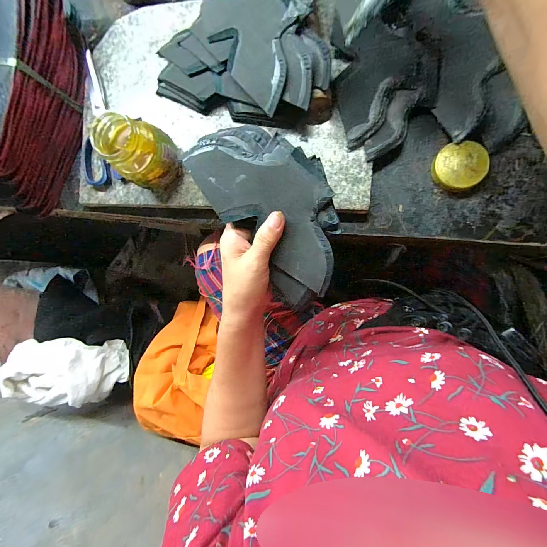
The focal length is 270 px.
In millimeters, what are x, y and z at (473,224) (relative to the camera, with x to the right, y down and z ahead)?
(232, -57, 312)

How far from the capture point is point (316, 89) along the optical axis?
298 millimetres

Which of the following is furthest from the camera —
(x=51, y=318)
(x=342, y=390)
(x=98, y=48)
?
(x=51, y=318)

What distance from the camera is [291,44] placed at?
0.953ft

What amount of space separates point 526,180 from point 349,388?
0.304 metres

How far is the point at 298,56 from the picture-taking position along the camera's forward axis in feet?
0.944

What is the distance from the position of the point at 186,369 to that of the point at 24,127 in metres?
0.432

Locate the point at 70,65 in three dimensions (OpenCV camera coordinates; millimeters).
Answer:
(-287, -295, 381)

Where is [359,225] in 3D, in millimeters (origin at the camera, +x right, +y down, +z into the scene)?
(109, -61, 338)

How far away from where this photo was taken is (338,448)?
218 mm

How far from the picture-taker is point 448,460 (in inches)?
7.10

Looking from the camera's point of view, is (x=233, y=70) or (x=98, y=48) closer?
(x=233, y=70)

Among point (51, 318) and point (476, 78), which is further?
point (51, 318)

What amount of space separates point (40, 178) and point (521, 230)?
633 mm

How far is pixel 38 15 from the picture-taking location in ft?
1.101

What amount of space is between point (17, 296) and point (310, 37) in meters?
0.864

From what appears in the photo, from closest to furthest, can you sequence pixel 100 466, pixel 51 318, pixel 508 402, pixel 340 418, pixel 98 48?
pixel 508 402, pixel 340 418, pixel 98 48, pixel 100 466, pixel 51 318

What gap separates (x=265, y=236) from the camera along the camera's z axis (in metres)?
0.254

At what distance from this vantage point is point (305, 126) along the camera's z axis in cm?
33.1

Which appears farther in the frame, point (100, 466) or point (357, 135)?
point (100, 466)

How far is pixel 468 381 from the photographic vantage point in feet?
0.732

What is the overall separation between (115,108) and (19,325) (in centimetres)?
65.8

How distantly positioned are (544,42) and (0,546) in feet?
2.742
